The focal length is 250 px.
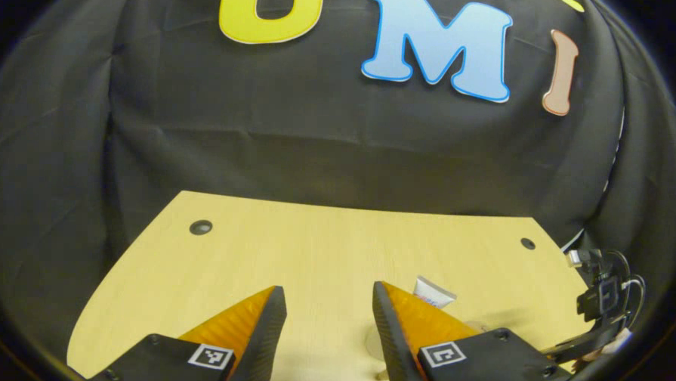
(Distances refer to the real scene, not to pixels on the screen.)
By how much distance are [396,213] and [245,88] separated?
0.556m

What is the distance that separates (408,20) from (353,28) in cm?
13.3

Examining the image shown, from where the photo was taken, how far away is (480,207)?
2.102 feet

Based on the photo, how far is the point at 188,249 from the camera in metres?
0.446

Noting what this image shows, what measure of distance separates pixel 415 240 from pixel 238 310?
20.81 inches

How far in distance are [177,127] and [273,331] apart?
699mm

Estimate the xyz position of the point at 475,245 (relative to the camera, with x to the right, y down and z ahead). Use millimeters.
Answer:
(368, 166, 558)

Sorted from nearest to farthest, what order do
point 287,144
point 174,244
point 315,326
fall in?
1. point 315,326
2. point 174,244
3. point 287,144

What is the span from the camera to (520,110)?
489mm

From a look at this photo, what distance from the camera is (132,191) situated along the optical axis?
0.674 m

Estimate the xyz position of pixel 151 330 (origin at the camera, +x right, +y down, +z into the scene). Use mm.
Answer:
(-308, 269, 244)

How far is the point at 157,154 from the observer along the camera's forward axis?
609 millimetres

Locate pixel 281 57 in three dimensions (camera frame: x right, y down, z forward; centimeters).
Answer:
(-13.1, -35.6, 48.2)

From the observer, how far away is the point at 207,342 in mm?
74

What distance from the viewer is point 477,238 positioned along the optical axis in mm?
585

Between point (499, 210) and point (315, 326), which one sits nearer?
point (315, 326)

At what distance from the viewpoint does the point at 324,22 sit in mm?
434

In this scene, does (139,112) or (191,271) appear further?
(139,112)

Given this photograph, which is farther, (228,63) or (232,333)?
(228,63)

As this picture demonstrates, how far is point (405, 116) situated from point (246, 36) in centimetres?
45.2

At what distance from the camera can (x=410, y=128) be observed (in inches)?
21.49

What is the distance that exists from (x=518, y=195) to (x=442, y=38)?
0.561 m

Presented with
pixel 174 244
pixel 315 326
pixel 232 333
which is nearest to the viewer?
pixel 232 333
